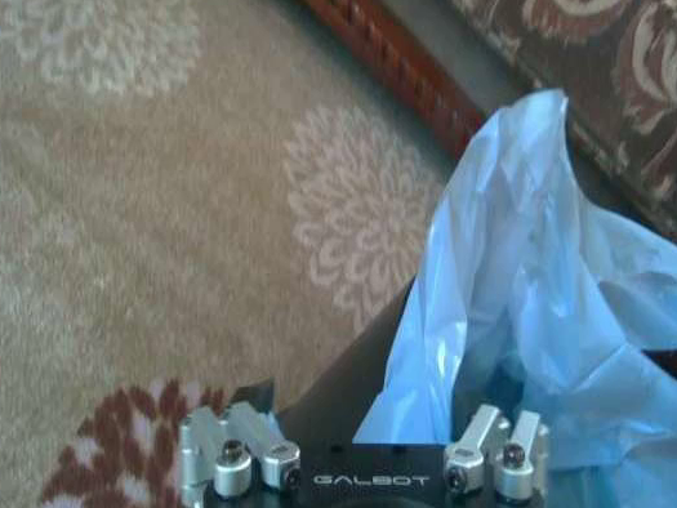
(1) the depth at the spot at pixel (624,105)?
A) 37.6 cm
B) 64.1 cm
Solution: B
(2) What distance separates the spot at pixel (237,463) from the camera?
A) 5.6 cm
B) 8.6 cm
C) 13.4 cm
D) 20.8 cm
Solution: C
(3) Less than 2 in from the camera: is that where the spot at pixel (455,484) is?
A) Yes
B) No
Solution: B
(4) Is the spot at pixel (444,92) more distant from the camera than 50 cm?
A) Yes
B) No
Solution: A
